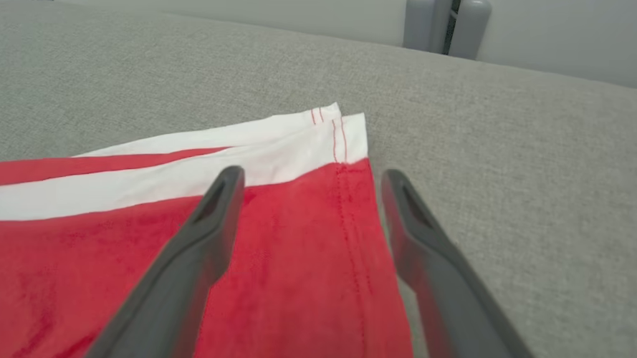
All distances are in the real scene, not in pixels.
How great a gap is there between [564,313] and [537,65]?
1.490ft

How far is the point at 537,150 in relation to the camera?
192mm

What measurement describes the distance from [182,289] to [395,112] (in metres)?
0.179

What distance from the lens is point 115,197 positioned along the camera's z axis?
0.185 meters

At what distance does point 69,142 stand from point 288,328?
7.88 inches

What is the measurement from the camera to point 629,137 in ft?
0.631

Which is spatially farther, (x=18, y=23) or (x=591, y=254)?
(x=18, y=23)

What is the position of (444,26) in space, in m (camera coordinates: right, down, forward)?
(0.181, -0.221, 0.497)

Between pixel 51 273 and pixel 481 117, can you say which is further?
pixel 481 117

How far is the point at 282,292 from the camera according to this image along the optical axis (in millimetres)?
149

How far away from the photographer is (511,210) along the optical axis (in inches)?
6.82

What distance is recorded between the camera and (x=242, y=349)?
0.450 feet

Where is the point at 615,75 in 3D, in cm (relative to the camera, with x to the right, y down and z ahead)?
(39.5, -13.8, 45.2)

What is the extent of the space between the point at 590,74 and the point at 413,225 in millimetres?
539

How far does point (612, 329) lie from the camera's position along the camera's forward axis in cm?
14.1

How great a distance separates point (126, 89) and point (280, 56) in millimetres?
119

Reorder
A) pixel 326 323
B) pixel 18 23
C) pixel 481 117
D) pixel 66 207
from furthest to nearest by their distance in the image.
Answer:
pixel 18 23 → pixel 481 117 → pixel 66 207 → pixel 326 323

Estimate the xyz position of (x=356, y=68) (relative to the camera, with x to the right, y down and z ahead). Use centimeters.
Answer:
(2.7, -8.0, 24.8)

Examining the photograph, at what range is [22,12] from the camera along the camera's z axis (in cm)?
37.8

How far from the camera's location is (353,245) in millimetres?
160

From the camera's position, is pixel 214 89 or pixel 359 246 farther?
pixel 214 89

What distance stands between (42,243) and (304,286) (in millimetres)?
132

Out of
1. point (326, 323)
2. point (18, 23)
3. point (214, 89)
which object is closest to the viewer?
point (326, 323)
